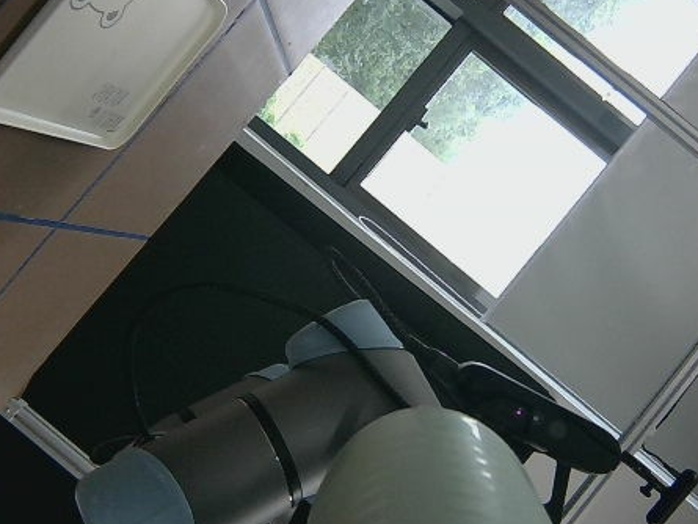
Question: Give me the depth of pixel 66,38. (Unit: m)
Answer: Approximately 0.65 m.

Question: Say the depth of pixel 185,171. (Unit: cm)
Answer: It's roughly 125 cm from the lens.

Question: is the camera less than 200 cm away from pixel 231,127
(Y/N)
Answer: Y.

